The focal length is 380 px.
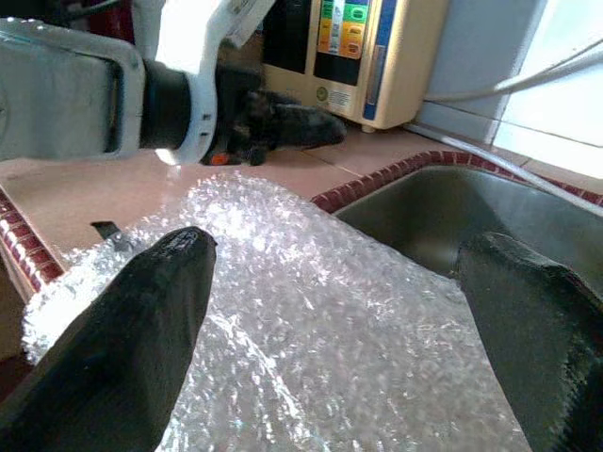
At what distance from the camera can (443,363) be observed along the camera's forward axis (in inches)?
6.44

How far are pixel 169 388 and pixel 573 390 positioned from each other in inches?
2.79

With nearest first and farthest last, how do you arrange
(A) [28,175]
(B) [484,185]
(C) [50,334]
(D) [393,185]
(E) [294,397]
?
1. (E) [294,397]
2. (C) [50,334]
3. (A) [28,175]
4. (D) [393,185]
5. (B) [484,185]

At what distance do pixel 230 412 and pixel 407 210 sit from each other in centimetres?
39.5

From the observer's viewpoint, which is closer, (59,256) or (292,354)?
(292,354)

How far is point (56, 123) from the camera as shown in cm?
16.8

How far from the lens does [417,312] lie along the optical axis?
0.617 ft

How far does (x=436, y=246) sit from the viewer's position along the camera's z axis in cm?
53.6

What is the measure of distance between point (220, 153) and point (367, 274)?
0.12 m

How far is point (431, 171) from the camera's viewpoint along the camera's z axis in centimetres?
49.6

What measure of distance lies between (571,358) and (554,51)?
54.5 centimetres

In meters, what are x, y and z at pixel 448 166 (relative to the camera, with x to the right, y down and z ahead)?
(0.195, -0.072, 0.501)

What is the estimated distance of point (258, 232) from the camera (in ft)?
0.78

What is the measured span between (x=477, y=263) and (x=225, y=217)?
0.18 m

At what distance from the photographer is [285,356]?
164mm

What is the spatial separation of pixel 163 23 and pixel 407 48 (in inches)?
12.89

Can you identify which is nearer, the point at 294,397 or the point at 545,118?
the point at 294,397

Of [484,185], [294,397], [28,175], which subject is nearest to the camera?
[294,397]

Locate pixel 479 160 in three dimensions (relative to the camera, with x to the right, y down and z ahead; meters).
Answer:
(0.235, -0.079, 0.497)

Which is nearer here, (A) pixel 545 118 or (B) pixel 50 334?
(B) pixel 50 334

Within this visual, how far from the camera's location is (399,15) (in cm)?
42.4

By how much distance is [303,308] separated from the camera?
18.7cm

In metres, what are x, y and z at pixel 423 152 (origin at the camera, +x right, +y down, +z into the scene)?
(0.160, -0.089, 0.494)
